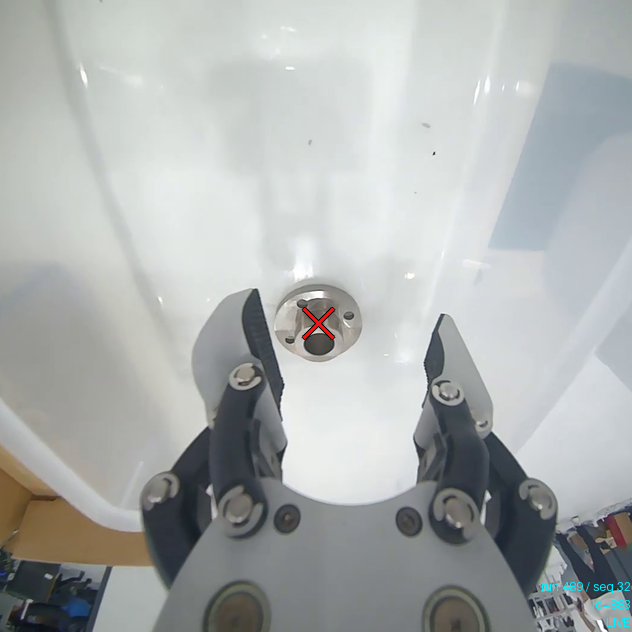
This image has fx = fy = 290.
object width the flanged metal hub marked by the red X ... 2.1 in
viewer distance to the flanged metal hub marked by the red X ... 6.4 in
